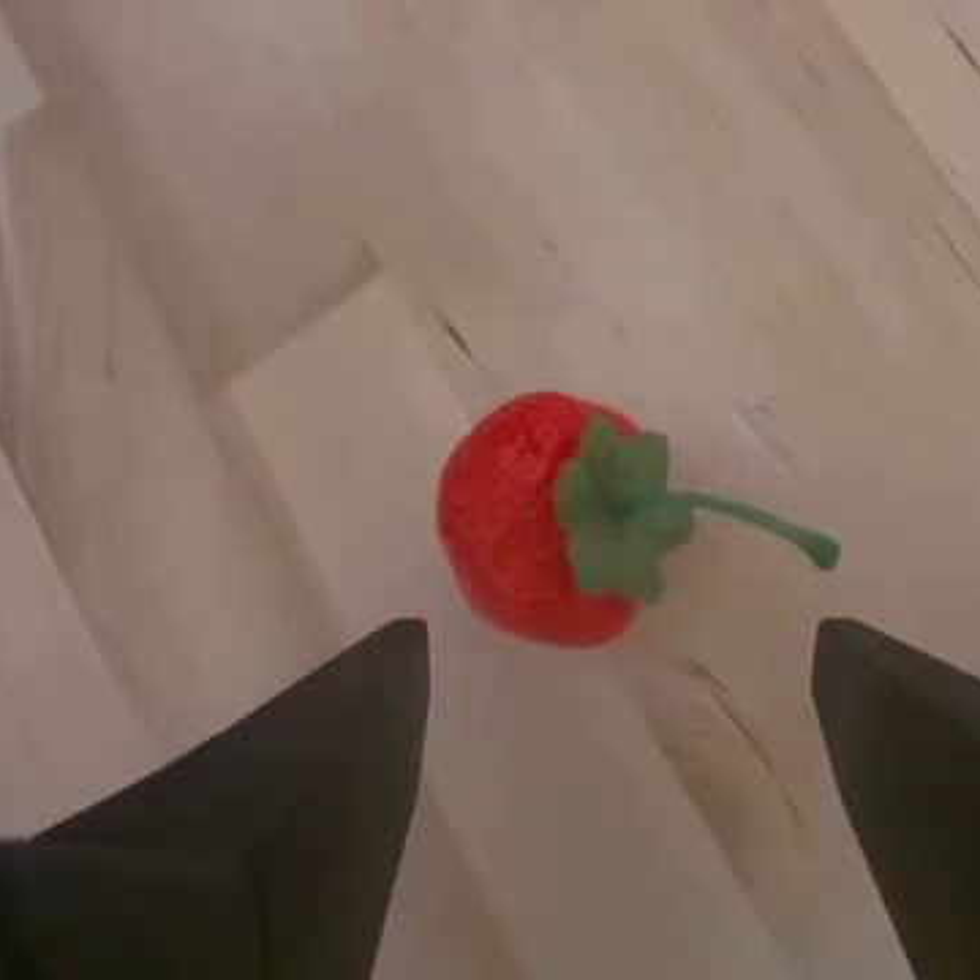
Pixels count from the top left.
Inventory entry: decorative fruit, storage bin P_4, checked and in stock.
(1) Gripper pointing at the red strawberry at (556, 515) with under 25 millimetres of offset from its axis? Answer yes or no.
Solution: yes
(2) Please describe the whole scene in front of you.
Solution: A red, strawberry-like object with a green leafy cap and a curved green stem lies on a pale wooden surface made of joined planks. Two dark gripper jaws reach in from the lower left and lower right, spread apart. Nothing else is lying on the visible surface.
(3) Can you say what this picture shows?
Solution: It shows a red artificial strawberry with green leaves and a stem on a light wooden surface, just ahead of two dark gripper jaws.
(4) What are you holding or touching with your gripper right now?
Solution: Nothing; the jaws are open.
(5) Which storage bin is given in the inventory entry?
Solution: Bin P_4
